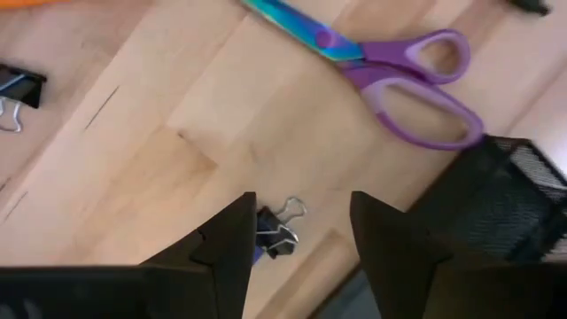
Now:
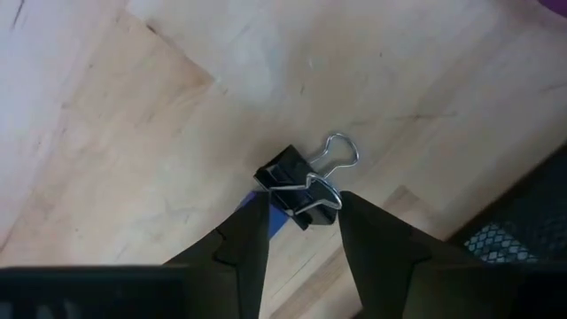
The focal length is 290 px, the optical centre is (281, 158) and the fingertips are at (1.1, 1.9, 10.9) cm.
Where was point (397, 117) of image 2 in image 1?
[327, 188]
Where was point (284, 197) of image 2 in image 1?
[262, 238]
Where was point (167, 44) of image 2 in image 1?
[190, 145]
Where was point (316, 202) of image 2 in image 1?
[282, 240]
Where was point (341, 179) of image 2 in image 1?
[295, 226]
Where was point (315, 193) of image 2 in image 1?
[282, 235]
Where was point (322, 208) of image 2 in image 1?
[286, 244]
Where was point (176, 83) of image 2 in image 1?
[193, 168]
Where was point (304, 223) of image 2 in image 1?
[273, 255]
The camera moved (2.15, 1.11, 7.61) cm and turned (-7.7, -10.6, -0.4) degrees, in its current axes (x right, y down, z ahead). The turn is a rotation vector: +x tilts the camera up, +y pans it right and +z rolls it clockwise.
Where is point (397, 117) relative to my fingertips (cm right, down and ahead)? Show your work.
Same point in image 1: (327, 188)
Lens distortion: small
Corrected for the turn = (327, 188) rotated by (7.7, 10.6, 0.4) degrees = (384, 150)
Shift in y = 150 − 117 = 33 px
Pixels from centre = 150 − 158 = -8 px
Depth = (focal length × move down − pixels from centre × move ahead) / shift = (290 × 1.11 − (-8) × 7.61) / 33 = (321.9 − (-60.88)) / 33 = 382.78 / 33 = 11.6 cm
Right of the camera = (x − centre x) × depth / focal length = (397 − 281) × 11.6 / 290 = 4.6 cm
Down from the camera = (y − centre y) × depth / focal length = (117 − 158) × 11.6 / 290 = -1.6 cm
Offset = (right, down, depth) − fingertips = (4.6, -1.6, 11.6) − (1.1, 1.9, 10.9) = (3.5, -3.5, 0.7) cm
Would the fingertips close on that exact spot? no
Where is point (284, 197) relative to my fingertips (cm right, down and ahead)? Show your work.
Same point in image 1: (262, 238)
Lens distortion: small
Corrected for the turn = (262, 238) rotated by (7.7, 10.6, 0.4) degrees = (315, 198)
Shift in x = 315 − 284 = 31 px
Pixels from centre = 315 − 281 = 34 px
Depth = (focal length × move right − pixels from centre × move ahead) / shift = (290 × 2.15 − 34 × 7.61) / 31 = (623.5 − 258.74) / 31 = 364.76 / 31 = 11.8 cm
Right of the camera = (x − centre x) × depth / focal length = (284 − 281) × 11.8 / 290 = 0.1 cm
Down from the camera = (y − centre y) × depth / focal length = (197 − 158) × 11.8 / 290 = 1.6 cm
Offset = (right, down, depth) − fingertips = (0.1, 1.6, 11.8) − (1.1, 1.9, 10.9) = (-1.0, -0.3, 0.9) cm
Would the fingertips close on that exact spot? maybe
